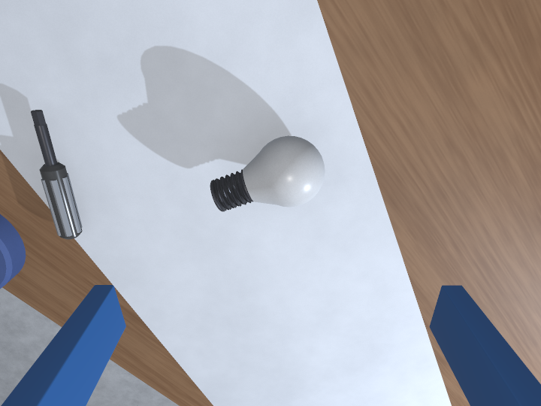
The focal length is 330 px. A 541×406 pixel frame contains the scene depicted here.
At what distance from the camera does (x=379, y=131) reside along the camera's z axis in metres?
0.251

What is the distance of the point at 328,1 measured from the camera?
0.214 meters

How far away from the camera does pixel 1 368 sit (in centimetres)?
146.1

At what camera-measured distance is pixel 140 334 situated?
0.344 metres

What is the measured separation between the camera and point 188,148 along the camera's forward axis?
25.7 cm

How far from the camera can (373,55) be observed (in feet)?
0.747

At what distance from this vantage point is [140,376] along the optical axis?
0.373 m

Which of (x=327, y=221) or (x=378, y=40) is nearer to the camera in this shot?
(x=378, y=40)

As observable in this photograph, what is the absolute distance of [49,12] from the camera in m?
0.216

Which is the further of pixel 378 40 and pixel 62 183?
pixel 62 183

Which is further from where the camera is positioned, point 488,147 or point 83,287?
point 83,287

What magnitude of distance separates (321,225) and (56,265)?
0.248m

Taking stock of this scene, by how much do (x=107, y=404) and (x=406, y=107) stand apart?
1902 mm

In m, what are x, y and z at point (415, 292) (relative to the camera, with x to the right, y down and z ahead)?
(0.141, 0.087, 0.320)

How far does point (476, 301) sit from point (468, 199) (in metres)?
0.117

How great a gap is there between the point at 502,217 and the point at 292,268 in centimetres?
18.7

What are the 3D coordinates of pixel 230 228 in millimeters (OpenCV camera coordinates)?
(-35, 23, 288)
